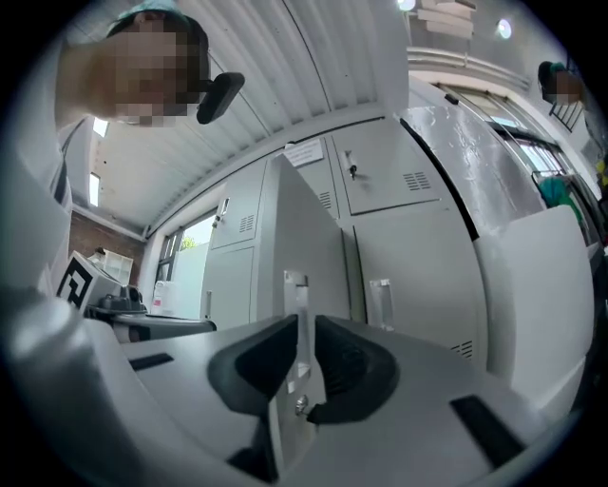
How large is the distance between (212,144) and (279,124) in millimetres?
890

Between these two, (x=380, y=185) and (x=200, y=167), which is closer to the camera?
(x=380, y=185)

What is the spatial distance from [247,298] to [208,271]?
0.263 m

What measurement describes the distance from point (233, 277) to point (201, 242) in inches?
85.93

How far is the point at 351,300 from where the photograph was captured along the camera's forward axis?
296 millimetres

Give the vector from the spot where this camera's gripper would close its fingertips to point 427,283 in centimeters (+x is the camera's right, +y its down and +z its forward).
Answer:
(26.6, 3.5, 14.1)

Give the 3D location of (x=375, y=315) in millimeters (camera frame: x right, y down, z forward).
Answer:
(145, 151, 264)

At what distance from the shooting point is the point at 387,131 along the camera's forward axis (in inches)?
16.77

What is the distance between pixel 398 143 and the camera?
39.1 cm

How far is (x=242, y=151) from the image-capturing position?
156.6 cm

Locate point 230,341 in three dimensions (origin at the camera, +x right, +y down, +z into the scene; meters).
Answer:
(-0.039, 0.051, 0.061)

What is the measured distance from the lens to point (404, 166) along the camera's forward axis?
1.169 ft

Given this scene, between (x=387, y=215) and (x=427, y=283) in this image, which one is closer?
(x=427, y=283)

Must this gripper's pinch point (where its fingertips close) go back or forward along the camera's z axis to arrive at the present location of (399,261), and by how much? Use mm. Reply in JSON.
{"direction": "forward", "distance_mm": 180}

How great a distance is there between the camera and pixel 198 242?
211.8 cm

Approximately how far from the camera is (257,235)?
47.8 cm

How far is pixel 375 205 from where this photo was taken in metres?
0.352

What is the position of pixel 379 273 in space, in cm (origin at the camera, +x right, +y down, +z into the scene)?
(16.4, 6.8, 29.6)

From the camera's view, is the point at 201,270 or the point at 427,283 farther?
the point at 201,270

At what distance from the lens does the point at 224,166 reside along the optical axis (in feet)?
5.287

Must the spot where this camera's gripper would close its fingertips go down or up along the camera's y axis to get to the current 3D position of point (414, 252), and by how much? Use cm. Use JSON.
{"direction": "up", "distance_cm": 3.1}

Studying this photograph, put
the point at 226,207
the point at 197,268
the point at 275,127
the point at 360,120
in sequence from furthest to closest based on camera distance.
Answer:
the point at 197,268 > the point at 275,127 > the point at 360,120 > the point at 226,207

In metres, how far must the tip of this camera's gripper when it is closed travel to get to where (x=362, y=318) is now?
0.240

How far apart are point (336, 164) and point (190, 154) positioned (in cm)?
214.3

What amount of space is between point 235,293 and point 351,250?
0.389m

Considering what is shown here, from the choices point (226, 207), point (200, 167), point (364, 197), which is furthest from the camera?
point (200, 167)

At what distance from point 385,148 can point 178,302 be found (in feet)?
10.182
